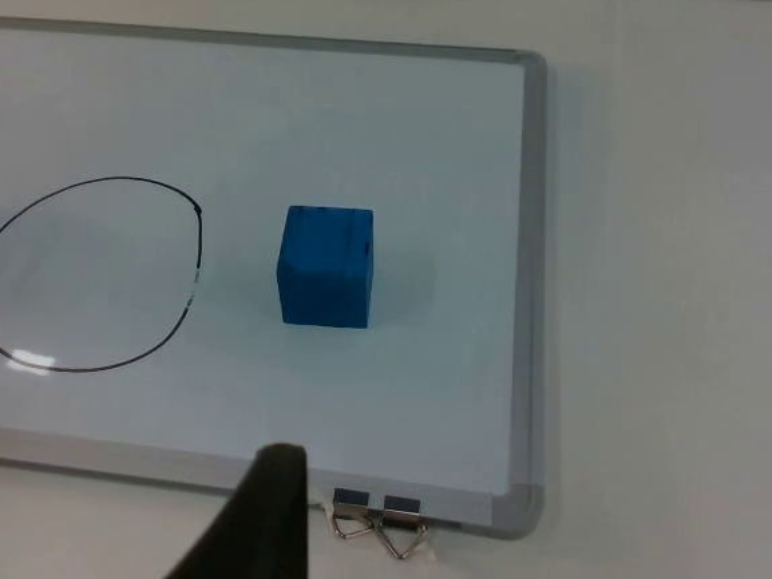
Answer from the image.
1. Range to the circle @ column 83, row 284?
Along the camera's viewing axis, the circle @ column 83, row 284 is 0.49 m out.
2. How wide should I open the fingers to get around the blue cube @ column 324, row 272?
To grasp the blue cube @ column 324, row 272, the gripper must open about 0.05 m.
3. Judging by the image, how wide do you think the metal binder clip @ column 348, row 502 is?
Measured across, the metal binder clip @ column 348, row 502 comes to 0.02 m.
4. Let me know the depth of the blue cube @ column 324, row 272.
Relative to the camera, the blue cube @ column 324, row 272 sits at a depth of 0.43 m.
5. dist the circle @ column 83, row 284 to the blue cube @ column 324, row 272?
The Euclidean distance from the circle @ column 83, row 284 to the blue cube @ column 324, row 272 measures 0.16 m.
